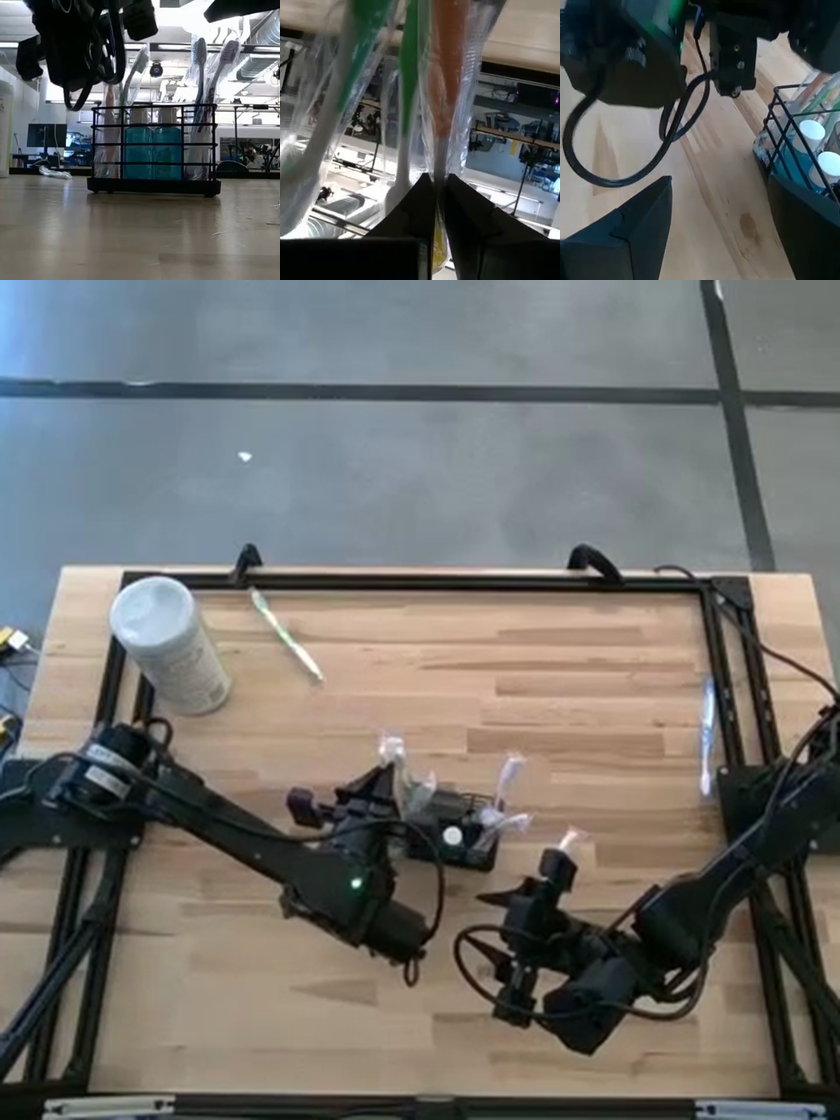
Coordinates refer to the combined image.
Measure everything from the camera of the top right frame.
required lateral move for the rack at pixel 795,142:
right
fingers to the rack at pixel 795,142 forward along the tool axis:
11.5 centimetres
